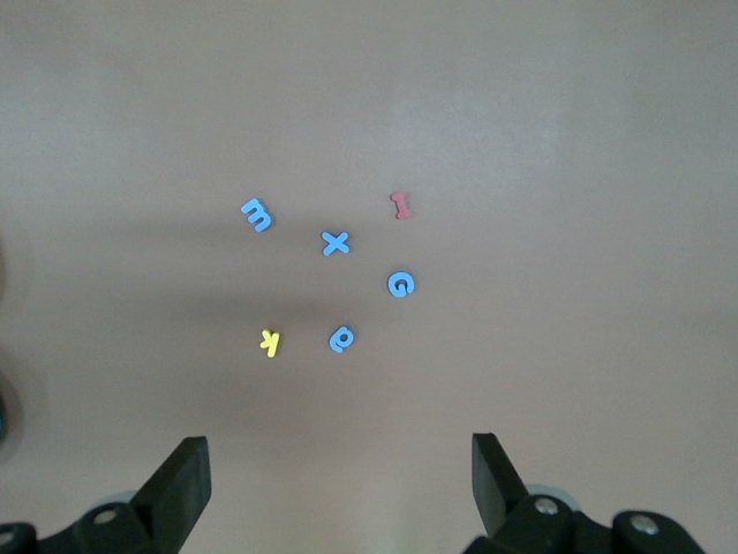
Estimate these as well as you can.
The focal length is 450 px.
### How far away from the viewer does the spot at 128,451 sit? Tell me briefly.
Approximately 24.6 in.

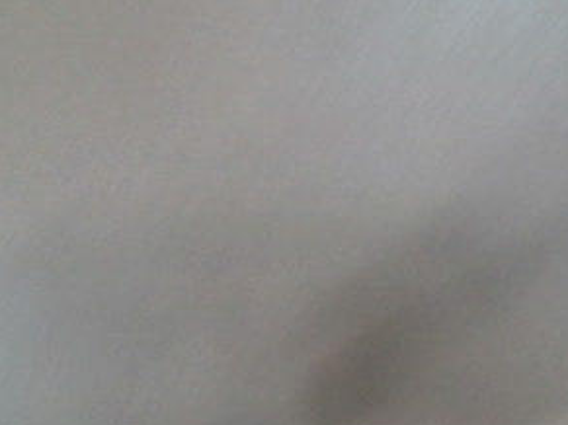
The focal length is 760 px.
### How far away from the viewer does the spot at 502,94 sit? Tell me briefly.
Approximately 7.3 in.

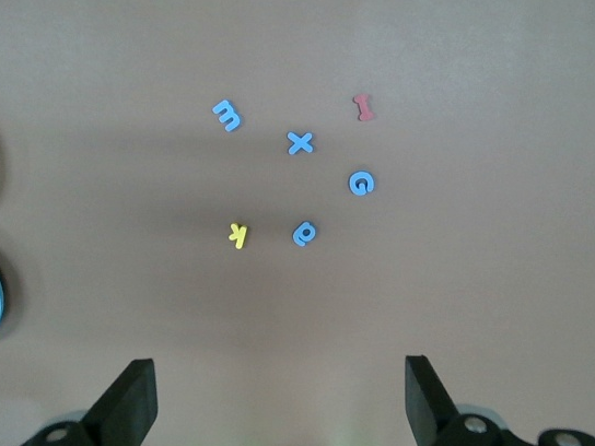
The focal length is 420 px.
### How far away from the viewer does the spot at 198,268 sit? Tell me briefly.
Approximately 24.6 in.

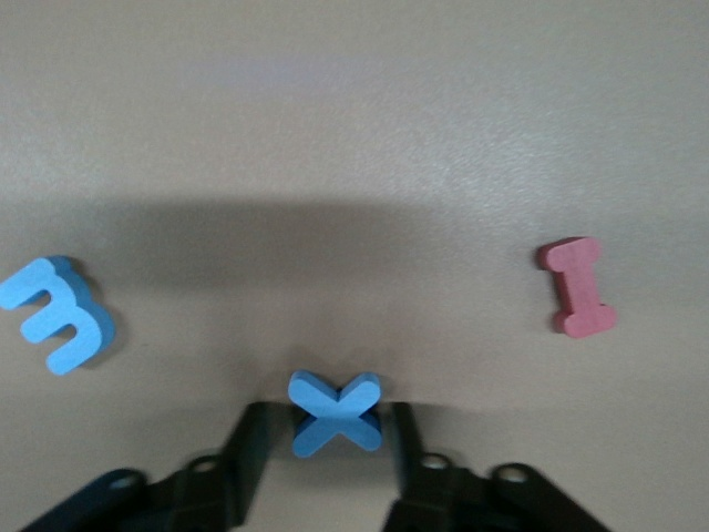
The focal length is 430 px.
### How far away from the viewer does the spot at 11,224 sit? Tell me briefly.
Approximately 5.8 in.

